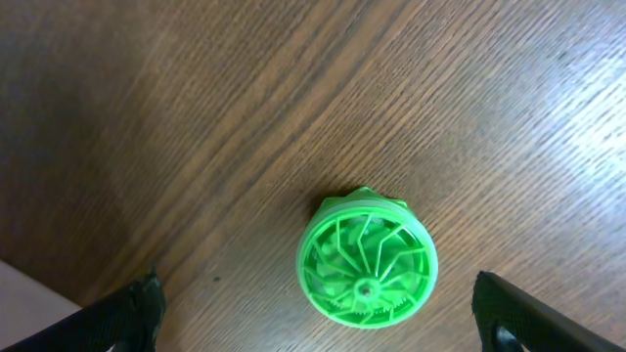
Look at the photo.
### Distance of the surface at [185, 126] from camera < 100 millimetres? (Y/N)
N

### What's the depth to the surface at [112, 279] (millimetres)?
160

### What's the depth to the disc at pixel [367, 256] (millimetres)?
111

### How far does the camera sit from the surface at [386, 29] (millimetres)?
118

